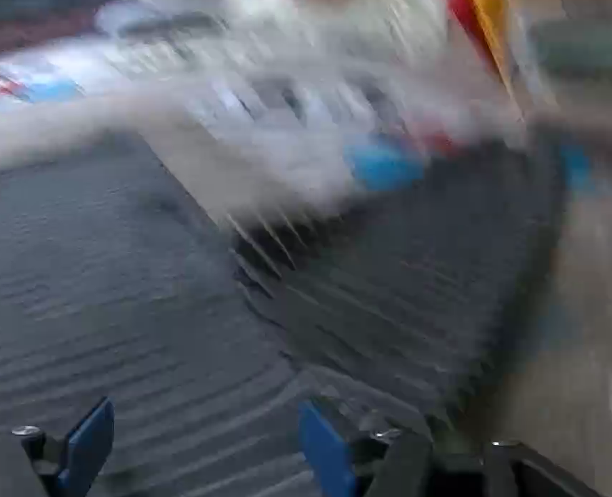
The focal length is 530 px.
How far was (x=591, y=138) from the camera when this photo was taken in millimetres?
444

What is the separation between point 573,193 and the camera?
36.9cm

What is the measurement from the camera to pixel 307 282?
250mm

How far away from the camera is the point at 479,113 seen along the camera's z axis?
1.806 ft

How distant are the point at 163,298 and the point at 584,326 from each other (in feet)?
0.676

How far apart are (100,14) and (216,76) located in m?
0.682

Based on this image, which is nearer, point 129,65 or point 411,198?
point 411,198

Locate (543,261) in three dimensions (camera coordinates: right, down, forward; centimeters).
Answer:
(13.8, 0.6, 28.7)

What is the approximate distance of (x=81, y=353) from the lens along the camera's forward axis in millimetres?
201

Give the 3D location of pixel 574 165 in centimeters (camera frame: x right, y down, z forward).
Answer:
(23.7, -7.4, 42.1)

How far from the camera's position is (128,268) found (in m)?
0.258

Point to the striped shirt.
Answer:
(7,311)

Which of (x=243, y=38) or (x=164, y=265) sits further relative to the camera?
(x=243, y=38)

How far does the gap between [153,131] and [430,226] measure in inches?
12.03

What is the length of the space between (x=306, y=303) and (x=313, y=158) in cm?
21.1

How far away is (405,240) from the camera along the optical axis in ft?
0.949

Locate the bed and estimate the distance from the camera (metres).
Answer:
(585, 396), 0.199 metres

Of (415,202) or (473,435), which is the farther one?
(415,202)

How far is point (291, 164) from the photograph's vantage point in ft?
1.355
